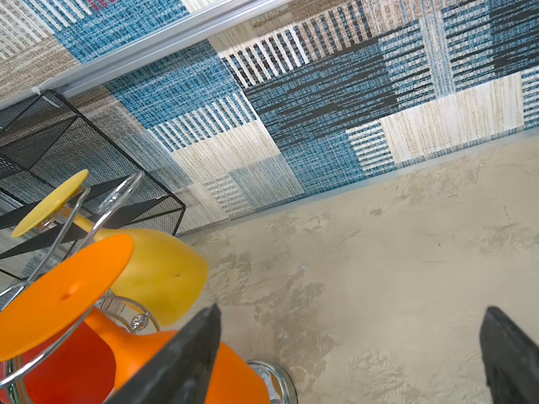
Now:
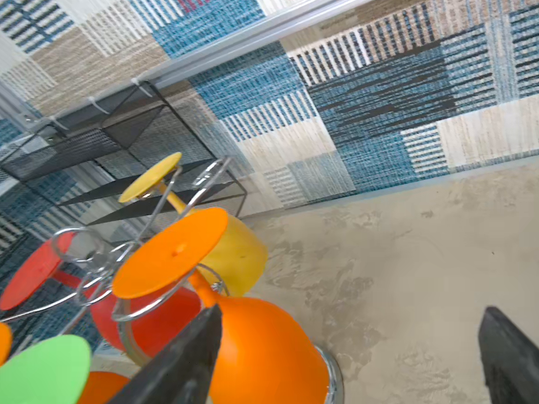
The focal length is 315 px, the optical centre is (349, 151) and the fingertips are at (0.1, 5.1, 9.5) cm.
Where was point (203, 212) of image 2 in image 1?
[107, 240]
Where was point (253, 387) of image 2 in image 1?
out of view
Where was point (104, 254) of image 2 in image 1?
out of view
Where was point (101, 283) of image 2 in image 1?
out of view
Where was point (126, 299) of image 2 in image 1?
out of view
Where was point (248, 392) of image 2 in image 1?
out of view
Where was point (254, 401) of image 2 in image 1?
out of view
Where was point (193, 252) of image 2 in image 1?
[89, 291]
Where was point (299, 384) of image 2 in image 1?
out of view
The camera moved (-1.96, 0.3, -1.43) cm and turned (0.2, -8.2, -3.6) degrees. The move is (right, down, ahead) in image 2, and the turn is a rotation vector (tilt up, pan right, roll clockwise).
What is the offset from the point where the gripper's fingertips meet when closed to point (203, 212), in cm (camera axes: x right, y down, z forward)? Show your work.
In image 1: (107, 240)
Lens distortion: small
Without the rotation = (107, 240) rotated by (-0.2, 8.2, 3.6) degrees = (167, 220)
Shift in x = 167 - 203 = -36 px
Pixels from centre = 167 - 349 = -182 px
Depth = (focal length * move right - pixels from centre * move ahead) / shift = (315 * (-1.96) - (-182) * (-1.43)) / (-36) = (-617.4 - 260.26) / (-36) = -877.66 / (-36) = 24.4 cm
Right of the camera: about -11.3 cm
Down from the camera: about 4.4 cm
From the fingertips = (right, down, depth) - fingertips = (-11.3, 4.4, 24.4) - (0.1, 5.1, 9.5) = (-11.4, -0.7, 14.9) cm
Between the fingers? no
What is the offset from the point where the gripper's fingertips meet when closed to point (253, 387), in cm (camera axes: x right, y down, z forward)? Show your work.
In image 1: out of view, so can't triangulate
Depth: about 23.0 cm
Right of the camera: about -7.0 cm
Down from the camera: about 16.1 cm
From the fingertips = (right, down, depth) - fingertips = (-7.0, 16.1, 23.0) - (0.1, 5.1, 9.5) = (-7.1, 11.0, 13.5) cm
Between the fingers? no
